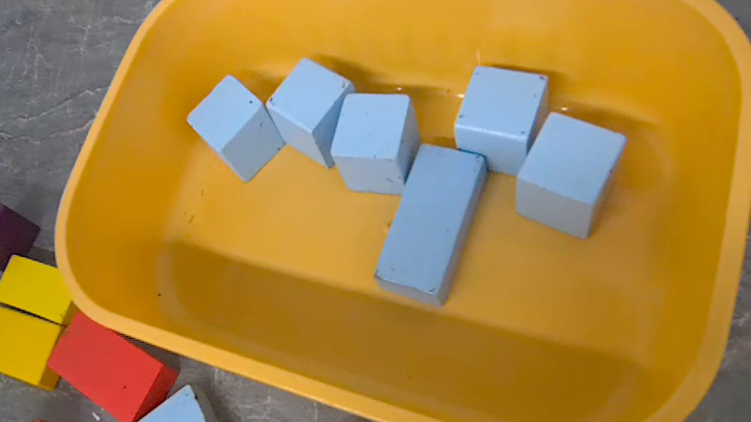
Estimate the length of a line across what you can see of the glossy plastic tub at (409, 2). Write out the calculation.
Real span ≈ 24.8 cm
Opposite edges: (117, 70), (742, 271)
Apparent span = √((742 - 117)² + (271 - 70)²) = 657 px
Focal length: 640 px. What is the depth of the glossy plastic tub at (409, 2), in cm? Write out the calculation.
Distance from the camera = focal length · real span / apparent span = 640 · 24.8 / 657 = 24.2 cm
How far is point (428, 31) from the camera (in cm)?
27.7
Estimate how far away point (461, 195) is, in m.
0.263
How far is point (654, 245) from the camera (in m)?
0.247
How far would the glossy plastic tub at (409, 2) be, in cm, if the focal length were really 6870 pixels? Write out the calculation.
Distance from the camera = focal length · real span / apparent span = 6870 · 24.8 / 657 = 259.3 cm
